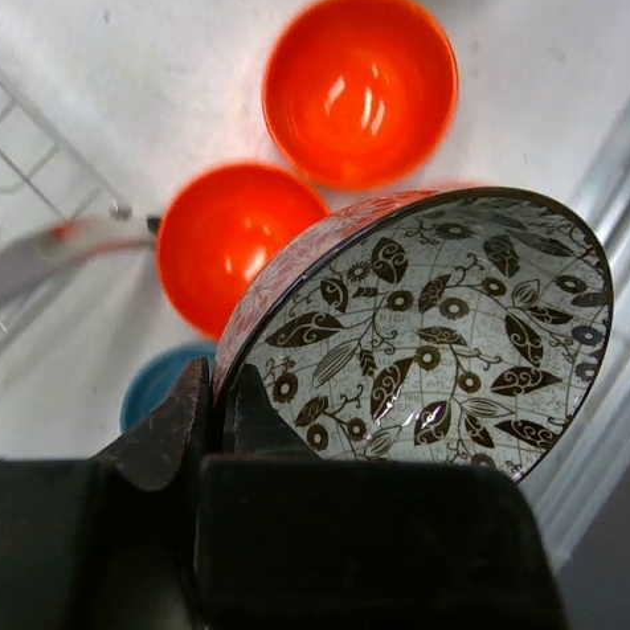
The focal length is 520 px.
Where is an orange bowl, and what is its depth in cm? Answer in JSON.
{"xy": [359, 90], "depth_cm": 32.8}
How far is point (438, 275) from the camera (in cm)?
16.7
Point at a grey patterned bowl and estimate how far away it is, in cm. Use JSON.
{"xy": [442, 335], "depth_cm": 17.9}
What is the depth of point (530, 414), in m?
0.165
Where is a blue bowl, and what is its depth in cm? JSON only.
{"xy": [156, 377], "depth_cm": 36.6}
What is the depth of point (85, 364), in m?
0.396
